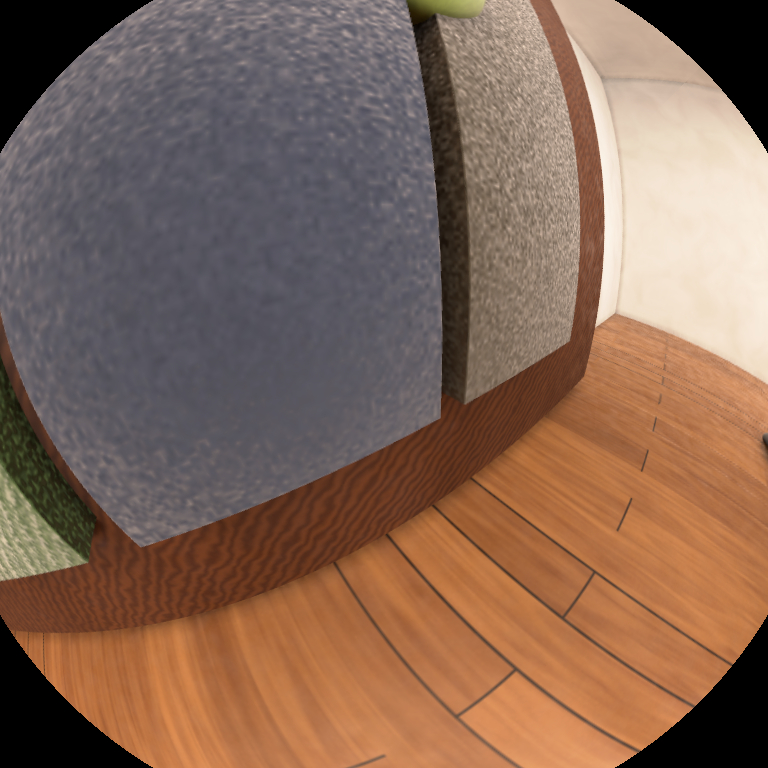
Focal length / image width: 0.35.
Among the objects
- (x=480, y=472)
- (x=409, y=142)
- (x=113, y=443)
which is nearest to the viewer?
(x=113, y=443)

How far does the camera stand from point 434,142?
0.658ft

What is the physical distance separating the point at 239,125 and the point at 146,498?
28.0 centimetres

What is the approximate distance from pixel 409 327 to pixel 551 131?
0.427 metres

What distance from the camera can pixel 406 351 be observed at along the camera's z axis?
0.239m

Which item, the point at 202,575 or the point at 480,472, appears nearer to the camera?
the point at 202,575

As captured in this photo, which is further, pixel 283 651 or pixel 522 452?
pixel 522 452

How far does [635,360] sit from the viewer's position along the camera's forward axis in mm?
1089

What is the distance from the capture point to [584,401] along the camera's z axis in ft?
2.778

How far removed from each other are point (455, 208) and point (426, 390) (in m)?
0.191

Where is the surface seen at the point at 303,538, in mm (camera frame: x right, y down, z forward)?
(-126, 241, 362)

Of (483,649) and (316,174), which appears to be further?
(483,649)

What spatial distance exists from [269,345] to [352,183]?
0.129 m

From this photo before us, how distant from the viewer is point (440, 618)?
0.346m

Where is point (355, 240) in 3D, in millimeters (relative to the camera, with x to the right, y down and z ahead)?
(-20, -103, 174)

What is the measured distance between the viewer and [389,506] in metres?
0.448

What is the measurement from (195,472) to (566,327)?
0.609m

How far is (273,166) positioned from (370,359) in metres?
0.165

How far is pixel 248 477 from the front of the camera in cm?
19.7

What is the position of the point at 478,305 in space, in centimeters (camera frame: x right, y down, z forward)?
(10.2, -8.5, 27.1)

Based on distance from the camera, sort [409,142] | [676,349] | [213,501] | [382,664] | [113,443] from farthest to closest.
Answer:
[676,349] → [382,664] → [213,501] → [409,142] → [113,443]

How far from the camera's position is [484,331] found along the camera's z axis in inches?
11.52

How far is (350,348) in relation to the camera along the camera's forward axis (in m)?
0.207
